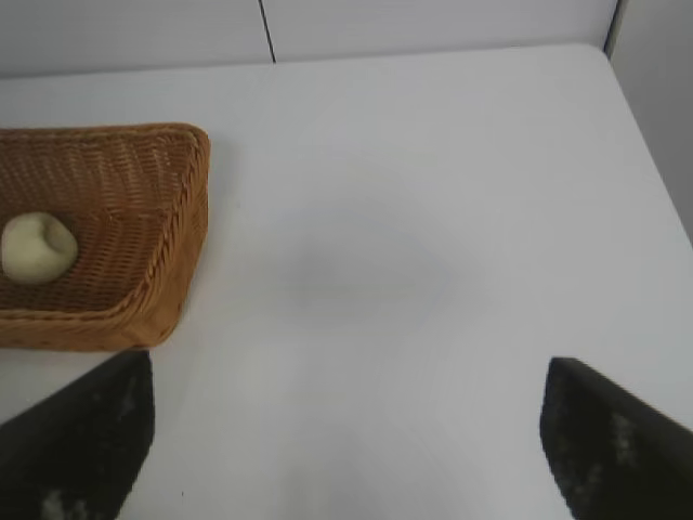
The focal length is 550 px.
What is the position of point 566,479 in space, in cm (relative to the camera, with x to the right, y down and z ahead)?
(4.3, 4.6, 11.1)

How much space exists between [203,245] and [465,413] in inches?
10.01

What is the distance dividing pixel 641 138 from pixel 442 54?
24.3cm

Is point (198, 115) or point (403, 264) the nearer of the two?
point (403, 264)

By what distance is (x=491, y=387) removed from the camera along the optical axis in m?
0.369

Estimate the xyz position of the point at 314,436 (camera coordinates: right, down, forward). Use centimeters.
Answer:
(-2.3, 12.0, 35.6)

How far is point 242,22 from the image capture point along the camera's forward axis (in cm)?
63.7

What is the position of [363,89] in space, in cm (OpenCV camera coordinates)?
(1.5, -17.7, 61.9)

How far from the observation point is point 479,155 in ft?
1.729

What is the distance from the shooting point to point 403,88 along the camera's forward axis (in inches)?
24.19

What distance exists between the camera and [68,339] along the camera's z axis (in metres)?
0.376

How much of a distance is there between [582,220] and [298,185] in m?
0.249

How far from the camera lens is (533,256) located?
1.445 ft

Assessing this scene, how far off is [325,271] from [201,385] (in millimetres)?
127

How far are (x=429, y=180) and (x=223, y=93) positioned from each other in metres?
0.274

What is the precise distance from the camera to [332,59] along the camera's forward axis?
0.668m

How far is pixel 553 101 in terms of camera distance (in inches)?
22.70

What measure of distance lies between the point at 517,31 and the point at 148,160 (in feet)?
1.439

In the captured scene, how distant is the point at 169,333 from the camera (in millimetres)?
414

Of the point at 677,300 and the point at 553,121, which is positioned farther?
the point at 553,121

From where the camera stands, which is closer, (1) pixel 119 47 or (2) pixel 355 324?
(2) pixel 355 324
